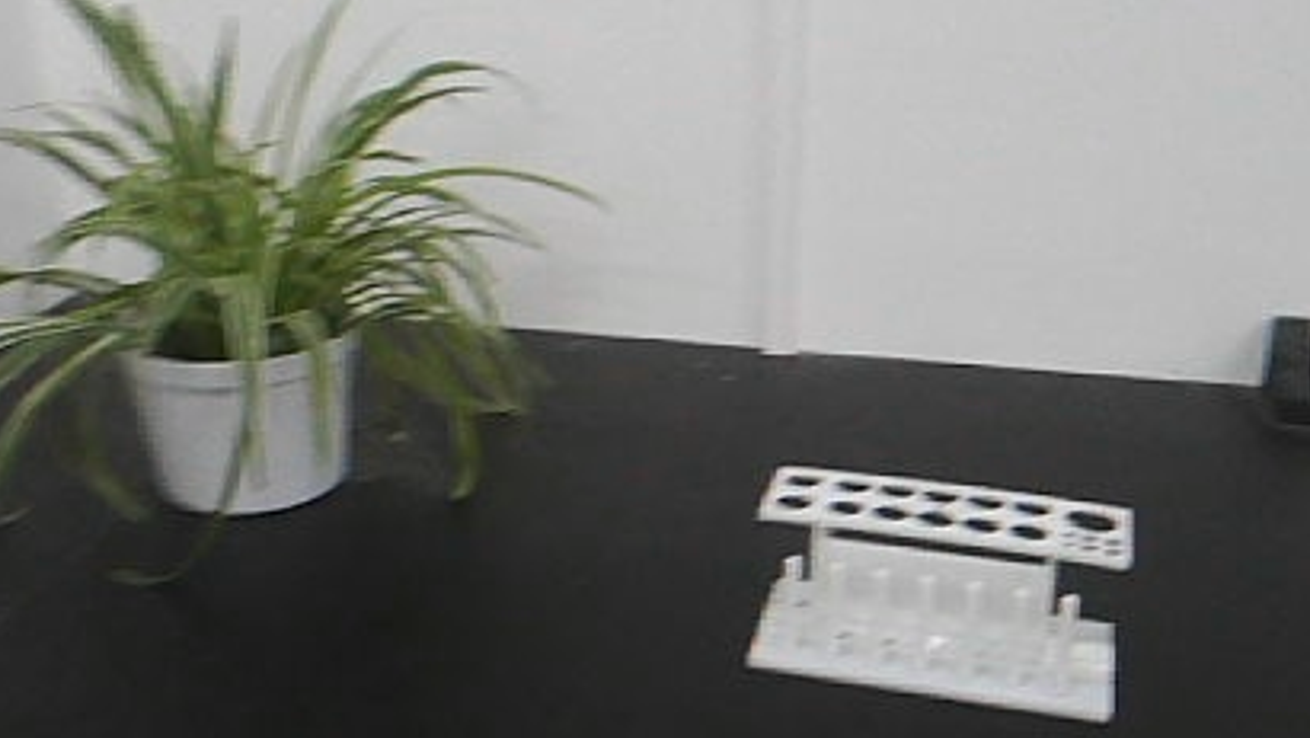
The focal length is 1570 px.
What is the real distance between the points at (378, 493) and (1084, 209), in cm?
65.7
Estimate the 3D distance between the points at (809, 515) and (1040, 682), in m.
0.171
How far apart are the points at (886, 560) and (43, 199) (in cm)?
103.1
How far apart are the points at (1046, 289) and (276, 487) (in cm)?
69.9
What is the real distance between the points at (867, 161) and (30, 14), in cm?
81.9
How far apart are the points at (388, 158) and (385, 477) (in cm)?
39.4
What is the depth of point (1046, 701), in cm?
94.1
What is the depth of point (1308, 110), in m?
1.310
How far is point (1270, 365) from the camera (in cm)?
134.6
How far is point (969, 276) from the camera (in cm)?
141.1
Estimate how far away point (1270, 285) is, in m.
1.381
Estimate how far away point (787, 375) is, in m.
1.445
